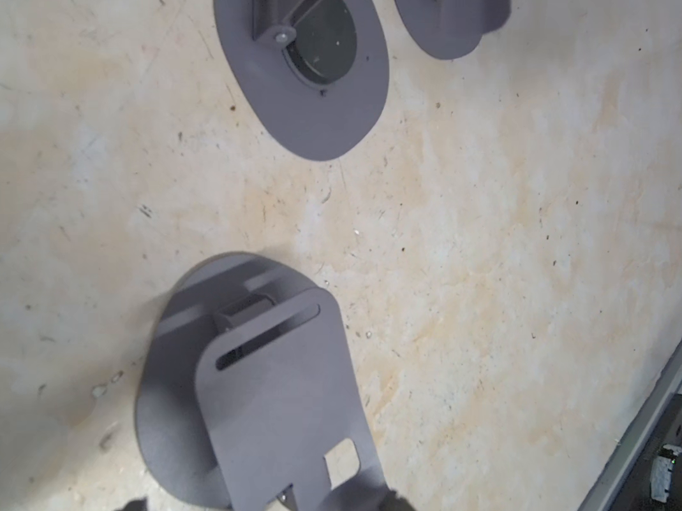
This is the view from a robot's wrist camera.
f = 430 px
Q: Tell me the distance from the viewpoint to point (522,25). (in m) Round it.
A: 0.29 m
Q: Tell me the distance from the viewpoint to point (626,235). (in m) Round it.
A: 0.41 m
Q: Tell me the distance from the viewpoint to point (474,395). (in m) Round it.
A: 0.25 m
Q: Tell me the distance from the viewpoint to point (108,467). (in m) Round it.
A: 0.11 m
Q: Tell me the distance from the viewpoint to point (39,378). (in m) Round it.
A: 0.10 m
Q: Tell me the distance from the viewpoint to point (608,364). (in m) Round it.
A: 0.38 m
